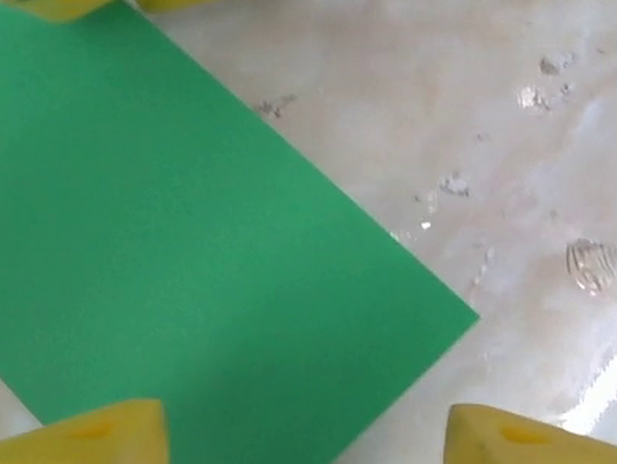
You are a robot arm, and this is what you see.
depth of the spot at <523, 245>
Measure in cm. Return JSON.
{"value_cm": 16.6}

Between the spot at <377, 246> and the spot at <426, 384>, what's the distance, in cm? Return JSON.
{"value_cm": 4.9}

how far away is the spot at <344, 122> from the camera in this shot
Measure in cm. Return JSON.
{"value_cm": 17.3}

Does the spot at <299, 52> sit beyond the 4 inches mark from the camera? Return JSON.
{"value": true}

